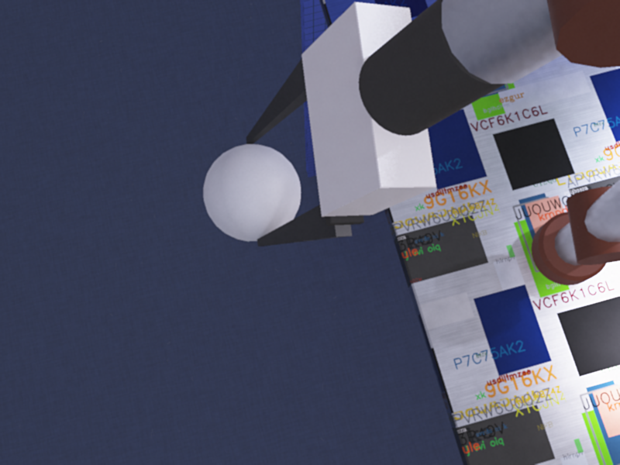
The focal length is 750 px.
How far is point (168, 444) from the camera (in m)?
1.575
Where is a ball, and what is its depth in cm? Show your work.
Pixel: (251, 191)
Edges: (209, 215), (292, 166)
Span in pixels = √((292 - 209)² + (215 - 166)²) = 96 px
True span ≈ 6.5 cm
Depth = focal length × true span / span in pixels = 750 × 6.5 / 96 = 50.8 cm
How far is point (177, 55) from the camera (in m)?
1.797
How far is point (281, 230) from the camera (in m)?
0.462
